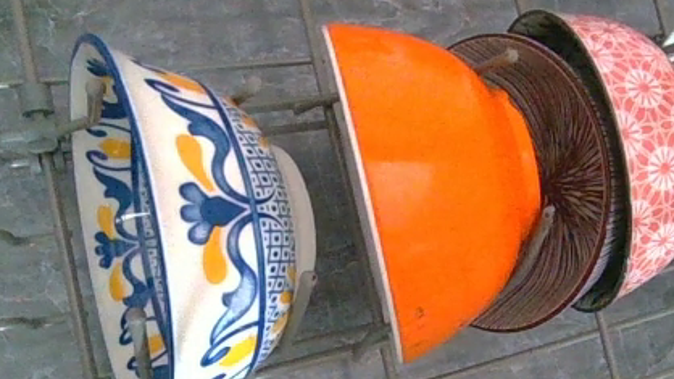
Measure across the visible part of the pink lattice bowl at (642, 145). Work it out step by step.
Real size ≈ 8.9 cm
Opposite edges: (589, 16), (660, 269)
Size in pixels = √((660 - 589)² + (269 - 16)²) = 263 px
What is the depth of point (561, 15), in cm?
21.0
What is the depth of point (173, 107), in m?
0.16
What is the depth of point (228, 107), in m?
0.17
